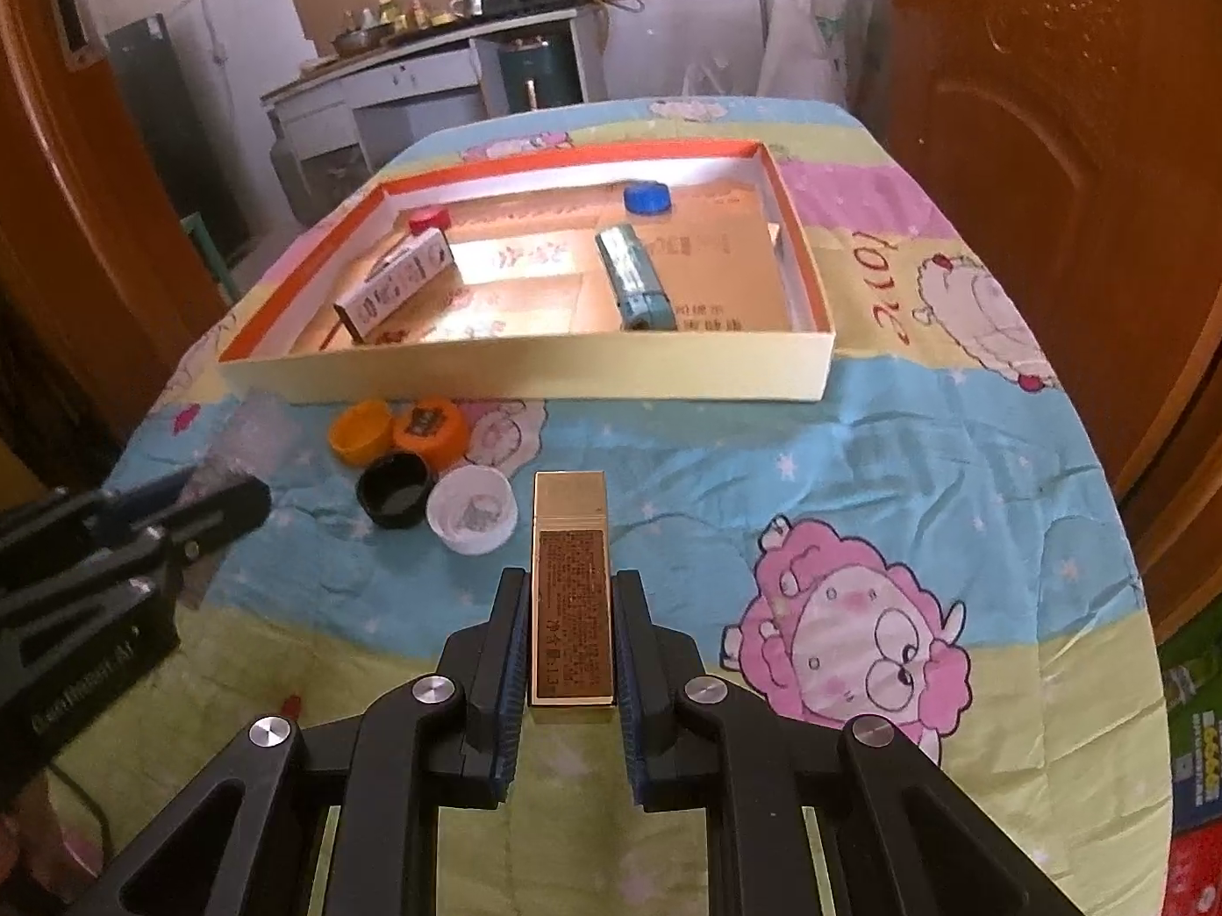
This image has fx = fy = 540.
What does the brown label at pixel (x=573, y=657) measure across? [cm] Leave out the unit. 1.5
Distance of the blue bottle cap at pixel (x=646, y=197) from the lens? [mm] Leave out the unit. 313
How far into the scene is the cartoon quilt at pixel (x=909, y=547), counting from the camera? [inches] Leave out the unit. 6.0
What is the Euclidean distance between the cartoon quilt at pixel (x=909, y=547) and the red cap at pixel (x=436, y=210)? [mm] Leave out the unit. 362
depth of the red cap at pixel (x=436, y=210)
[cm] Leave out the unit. 36.2
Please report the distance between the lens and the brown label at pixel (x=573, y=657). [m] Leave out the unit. 0.099
